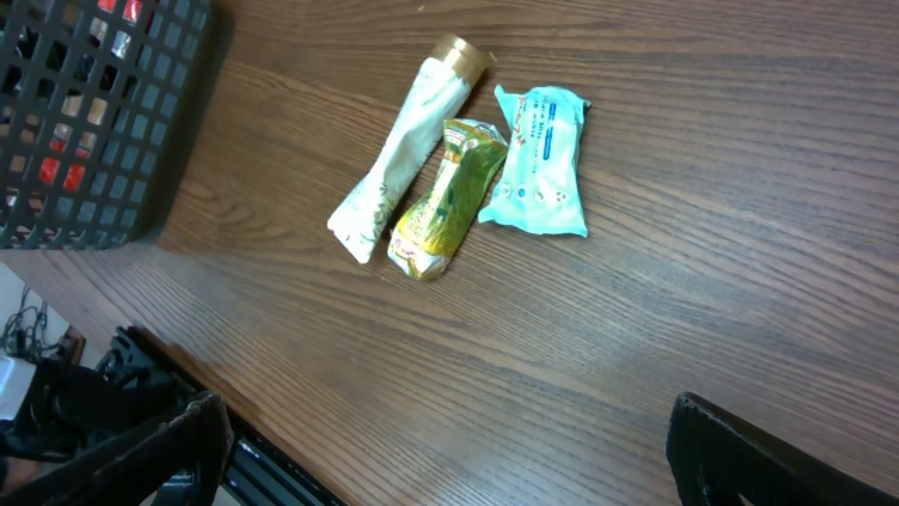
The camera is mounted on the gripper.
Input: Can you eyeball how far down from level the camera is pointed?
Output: 65 deg
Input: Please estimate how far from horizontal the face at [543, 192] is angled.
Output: 12 deg
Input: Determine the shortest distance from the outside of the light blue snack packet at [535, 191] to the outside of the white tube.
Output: 0.027 meters
